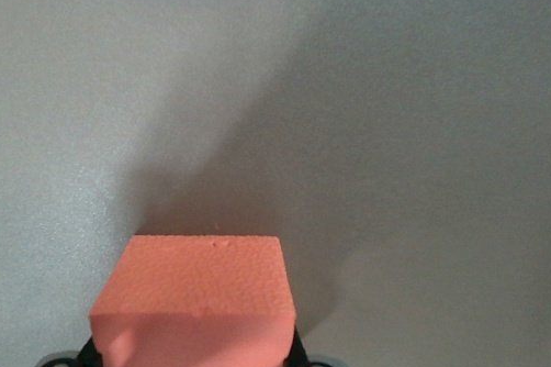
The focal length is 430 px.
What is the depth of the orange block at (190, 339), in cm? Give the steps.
True span ≈ 5.6 cm
Edges: (94, 339), (291, 339)
Span in the image = 291 - 94 = 197 px
Depth = focal length · true span / span in the image = 430 · 5.6 / 197 = 12.2 cm
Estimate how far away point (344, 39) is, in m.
0.15
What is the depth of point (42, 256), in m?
0.18
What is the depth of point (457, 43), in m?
0.15
